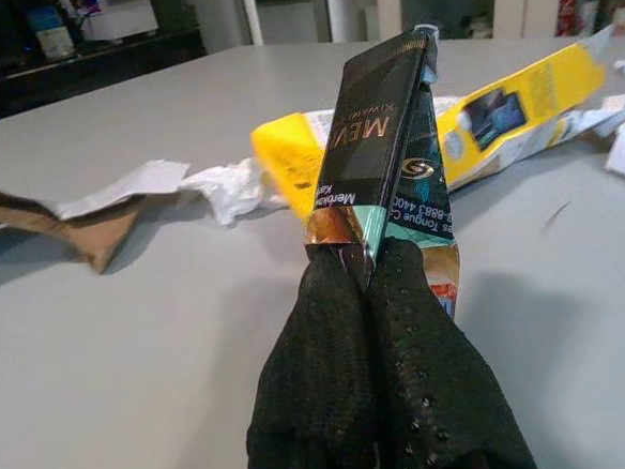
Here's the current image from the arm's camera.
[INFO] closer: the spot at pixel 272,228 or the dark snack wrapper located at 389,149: The dark snack wrapper located at 389,149.
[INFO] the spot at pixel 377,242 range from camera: 3.5 in.
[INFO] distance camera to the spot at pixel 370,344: 2.8 in.
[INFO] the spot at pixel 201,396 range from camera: 6.4 in.
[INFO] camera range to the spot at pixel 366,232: 3.5 in.
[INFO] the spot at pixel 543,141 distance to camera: 10.7 in.
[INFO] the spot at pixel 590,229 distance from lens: 8.2 in.
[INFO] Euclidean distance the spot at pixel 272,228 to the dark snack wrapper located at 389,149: 6.6 in.
